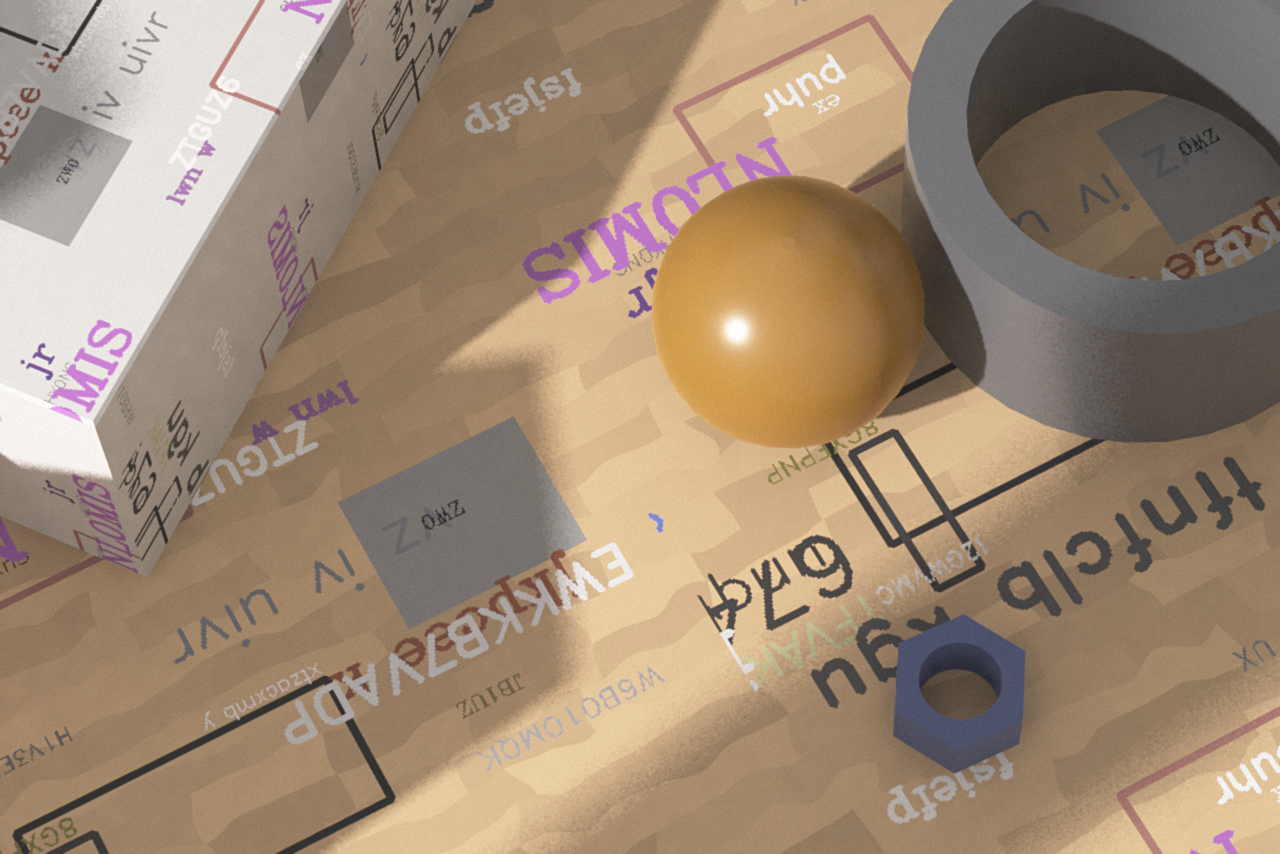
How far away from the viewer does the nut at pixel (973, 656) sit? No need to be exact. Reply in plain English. The scene depth at the nut at pixel (973, 656) is 76 cm.
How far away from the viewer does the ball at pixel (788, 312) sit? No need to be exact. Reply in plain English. The scene depth at the ball at pixel (788, 312) is 75 cm.
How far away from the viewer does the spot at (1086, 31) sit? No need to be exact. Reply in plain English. The scene depth at the spot at (1086, 31) is 81 cm.
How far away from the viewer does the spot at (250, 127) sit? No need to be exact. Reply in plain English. The scene depth at the spot at (250, 127) is 75 cm.
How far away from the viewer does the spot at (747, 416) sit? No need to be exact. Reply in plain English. The scene depth at the spot at (747, 416) is 76 cm.
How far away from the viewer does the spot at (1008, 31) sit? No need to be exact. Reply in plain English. The scene depth at the spot at (1008, 31) is 79 cm.
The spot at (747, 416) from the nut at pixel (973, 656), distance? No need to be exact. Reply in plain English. Measured point to point, the spot at (747, 416) and the nut at pixel (973, 656) are 7 cm apart.
